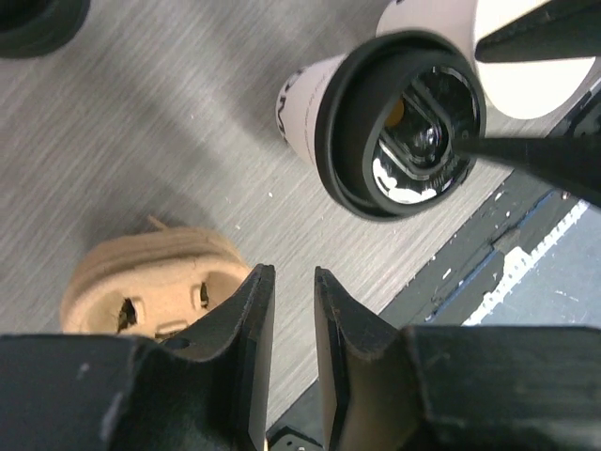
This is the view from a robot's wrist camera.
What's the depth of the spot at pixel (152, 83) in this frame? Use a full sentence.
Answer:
From the viewpoint of this photo, the spot at pixel (152, 83) is 22.5 cm away.
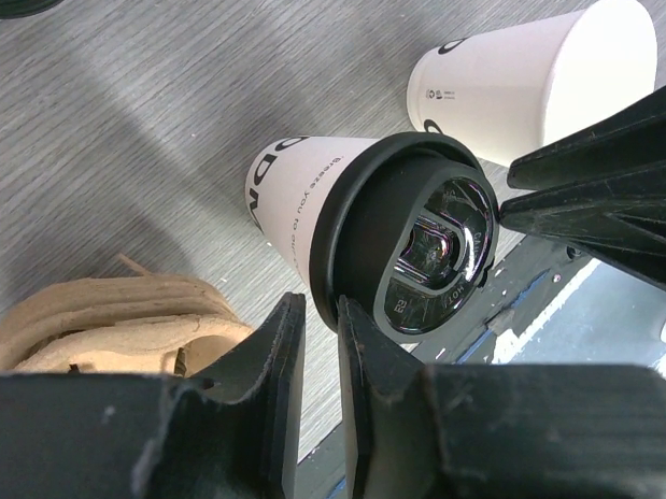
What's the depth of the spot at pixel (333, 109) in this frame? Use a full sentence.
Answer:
From the viewpoint of this photo, the spot at pixel (333, 109) is 25.3 cm away.
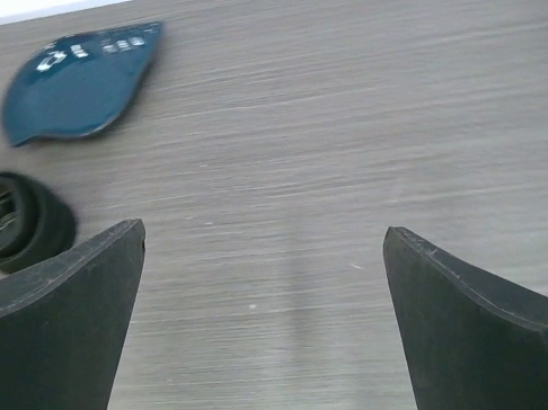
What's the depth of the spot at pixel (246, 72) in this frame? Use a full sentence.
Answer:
From the viewpoint of this photo, the spot at pixel (246, 72) is 49.0 cm away.
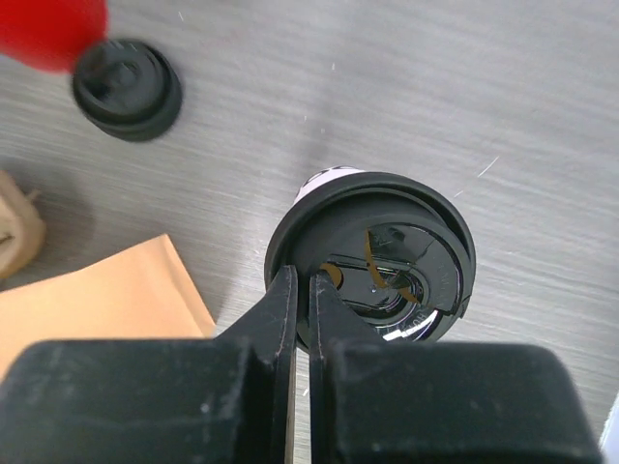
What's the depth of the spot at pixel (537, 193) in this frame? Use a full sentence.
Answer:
From the viewpoint of this photo, the spot at pixel (537, 193) is 40.3 cm away.
